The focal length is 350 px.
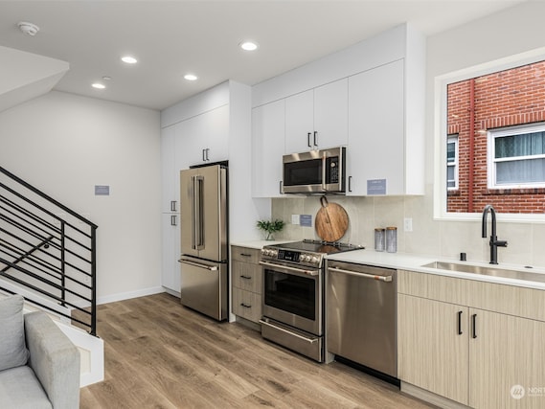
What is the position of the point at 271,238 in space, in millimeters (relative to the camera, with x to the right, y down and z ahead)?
(-11, 400, 4110)

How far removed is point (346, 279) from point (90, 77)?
3.33m

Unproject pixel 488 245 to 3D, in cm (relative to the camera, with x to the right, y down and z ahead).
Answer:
(157, 30, 256)

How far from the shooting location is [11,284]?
3276mm

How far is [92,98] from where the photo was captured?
178 inches

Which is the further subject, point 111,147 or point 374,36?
point 111,147

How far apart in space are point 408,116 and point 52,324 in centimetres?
276

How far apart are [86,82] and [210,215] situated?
2.02 m

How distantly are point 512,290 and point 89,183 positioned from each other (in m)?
4.51

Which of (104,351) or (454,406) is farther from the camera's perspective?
(104,351)

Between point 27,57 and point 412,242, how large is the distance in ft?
12.3

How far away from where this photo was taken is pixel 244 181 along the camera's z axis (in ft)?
13.2

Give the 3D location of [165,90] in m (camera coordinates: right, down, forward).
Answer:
(-1.28, -1.36, 4.24)

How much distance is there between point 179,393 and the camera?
2473 mm

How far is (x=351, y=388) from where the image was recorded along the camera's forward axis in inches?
98.4

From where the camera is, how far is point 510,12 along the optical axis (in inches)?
96.4

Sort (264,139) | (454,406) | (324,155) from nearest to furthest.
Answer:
(454,406) → (324,155) → (264,139)

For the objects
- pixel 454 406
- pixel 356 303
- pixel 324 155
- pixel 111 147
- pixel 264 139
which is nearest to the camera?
pixel 454 406

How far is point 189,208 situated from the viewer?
4210 mm

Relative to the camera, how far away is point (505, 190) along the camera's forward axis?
2.70 metres

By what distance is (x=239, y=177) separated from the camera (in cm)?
397

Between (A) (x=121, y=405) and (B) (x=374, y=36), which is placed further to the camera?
(B) (x=374, y=36)

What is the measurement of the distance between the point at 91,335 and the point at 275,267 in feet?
5.09
